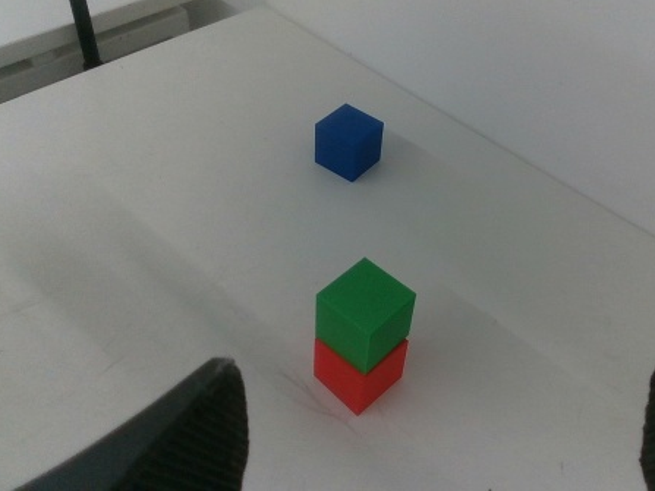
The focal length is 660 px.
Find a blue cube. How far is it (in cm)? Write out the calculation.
Location: (348, 141)
Endpoints: (315, 123), (379, 159)
Size in the image = sqrt((379 - 315)**2 + (159 - 123)**2) = 73 px
Real size ~ 8.1 cm
Distance from the camera = focal length * real size / size in the image = 660 * 8.1 / 73 = 73.2 cm
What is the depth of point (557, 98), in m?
0.70
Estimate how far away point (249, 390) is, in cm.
52.2
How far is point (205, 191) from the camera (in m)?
0.67
